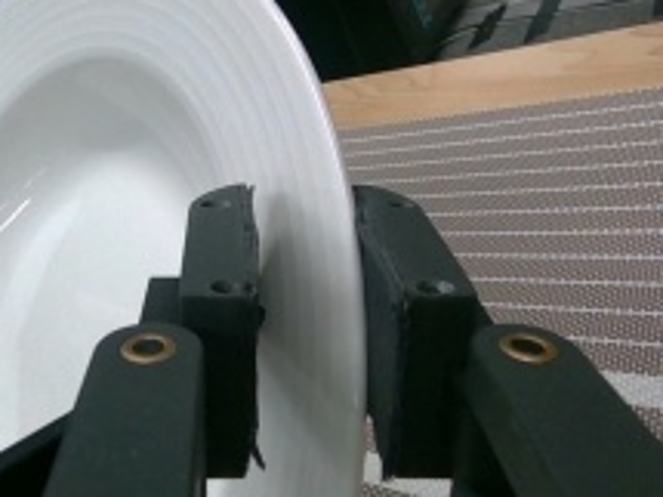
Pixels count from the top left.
- hey which is further back, the spot at pixel <618, 112> or the spot at pixel <636, 260>
[1] the spot at pixel <618, 112> [2] the spot at pixel <636, 260>
- 1
- More than 5.8 inches between the camera and the spot at pixel <214, 304>?
[1] No [2] Yes
- 1
- For this image, determine the depth of the spot at pixel <20, 125>.
[1] 16.2 inches [2] 11.0 inches [3] 5.1 inches [4] 7.5 inches
- 4
- So how far is the spot at pixel <636, 260> from the spot at pixel <214, 304>?
[1] 9.0 inches [2] 19.6 inches
- 1
- distance camera the spot at pixel <411, 316>
[1] 6.2 inches [2] 3.0 inches
- 2
- which of the spot at pixel <467, 4> and the spot at pixel <263, 393> does the camera see from farther away
[1] the spot at pixel <467, 4> [2] the spot at pixel <263, 393>
- 1
